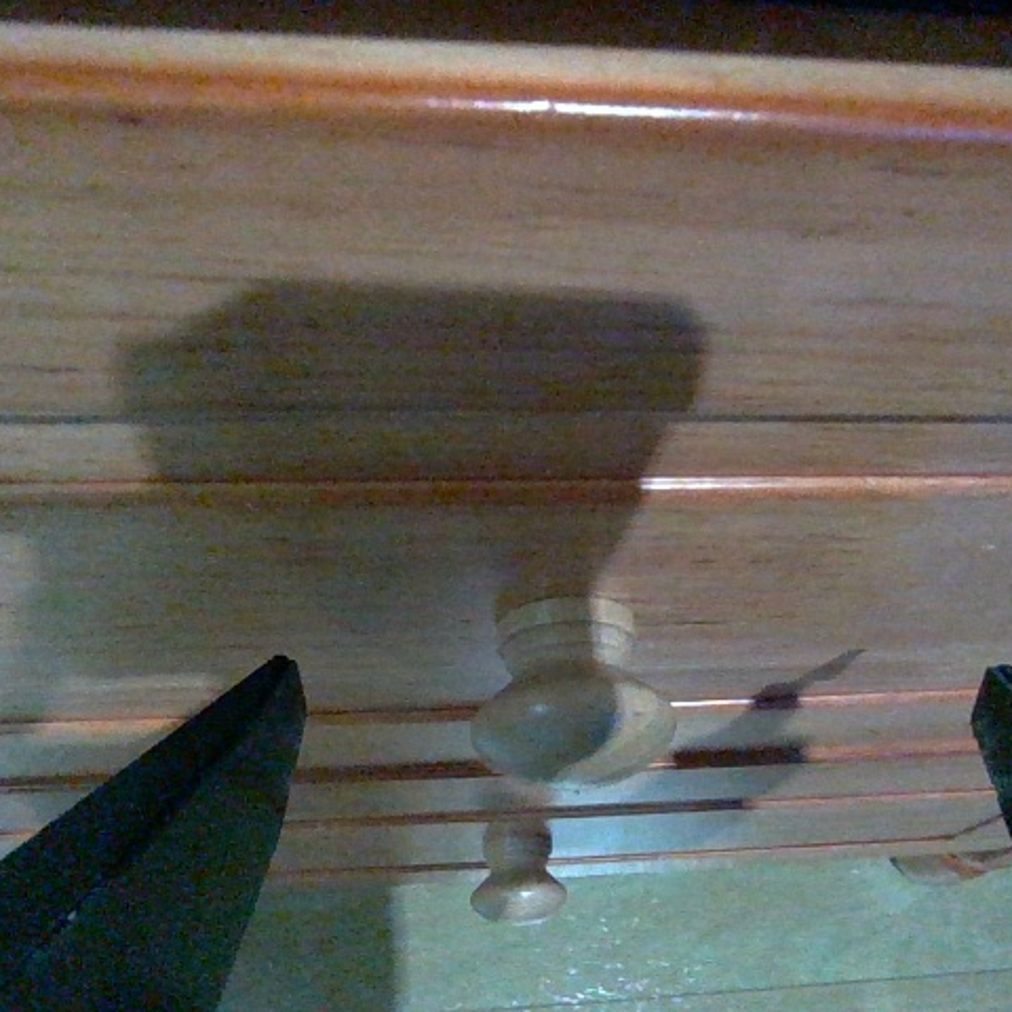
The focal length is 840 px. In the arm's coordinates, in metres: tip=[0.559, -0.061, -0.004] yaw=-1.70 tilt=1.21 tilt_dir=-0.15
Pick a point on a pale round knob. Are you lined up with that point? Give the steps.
Pale round knob: at (517, 894)
Going straight down, the gripper lands at: (635, 695)
Error right in the image ≈ -0.007 m
Error up in the image ≈ 0.015 m (measured in the arm's xy plane; from this camera angle, the point appears below the landing spot)
Image right, in the arm's axes = (cos(yaw), sin(yaw)) = (cos(-1.70), sin(-1.70)) = (-0.129, -0.992)
Image up, in the arm's axes = (-sin(yaw), cos(yaw)) = (0.992, -0.129)
Move = error right * image right + error up * image up = -0.007 * (-0.129, -0.992) + 0.015 * (0.992, -0.129) = (0.016, 0.005) m
Goal = tip + move = (0.559, -0.061) + (0.016, 0.005) = (0.575, -0.056) m
Length of the move = sqrt(0.016^2 + 0.005^2) = 0.017 m
Lined up (within 0.02 m)? 0.017 < 0.02, so yes
